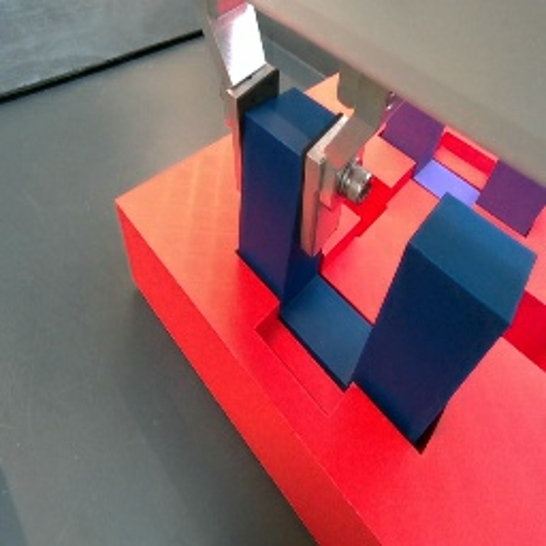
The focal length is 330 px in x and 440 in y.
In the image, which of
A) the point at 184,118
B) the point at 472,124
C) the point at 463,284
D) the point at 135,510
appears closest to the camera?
the point at 472,124

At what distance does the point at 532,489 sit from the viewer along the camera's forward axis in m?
0.12

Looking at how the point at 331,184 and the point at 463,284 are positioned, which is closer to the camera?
the point at 463,284

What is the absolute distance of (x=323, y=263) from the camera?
0.17m

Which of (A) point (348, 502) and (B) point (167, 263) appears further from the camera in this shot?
(B) point (167, 263)

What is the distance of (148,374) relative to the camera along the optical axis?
0.19 meters

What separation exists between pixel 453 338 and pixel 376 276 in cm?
8.4

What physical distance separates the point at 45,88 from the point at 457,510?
40.5 cm

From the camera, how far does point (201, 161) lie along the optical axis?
201 millimetres

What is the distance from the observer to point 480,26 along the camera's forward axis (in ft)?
0.19

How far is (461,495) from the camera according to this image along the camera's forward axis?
117mm

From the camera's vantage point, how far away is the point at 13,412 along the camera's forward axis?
0.553 ft

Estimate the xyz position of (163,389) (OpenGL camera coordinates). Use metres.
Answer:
(-0.057, -0.048, -0.183)

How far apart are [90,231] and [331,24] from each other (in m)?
0.21

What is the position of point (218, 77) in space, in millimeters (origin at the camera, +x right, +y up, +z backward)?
(-54, 163, -370)

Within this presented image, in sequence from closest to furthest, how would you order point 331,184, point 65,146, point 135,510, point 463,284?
point 463,284, point 331,184, point 135,510, point 65,146

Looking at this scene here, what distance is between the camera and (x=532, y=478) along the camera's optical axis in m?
0.12

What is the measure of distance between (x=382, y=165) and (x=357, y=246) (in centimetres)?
5.6

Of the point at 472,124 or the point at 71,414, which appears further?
the point at 71,414

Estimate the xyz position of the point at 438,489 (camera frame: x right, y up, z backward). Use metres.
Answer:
(0.061, -0.058, -0.117)

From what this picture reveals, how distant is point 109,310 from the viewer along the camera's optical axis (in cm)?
20.5

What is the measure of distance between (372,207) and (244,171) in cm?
11.4

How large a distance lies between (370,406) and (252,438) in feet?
0.20
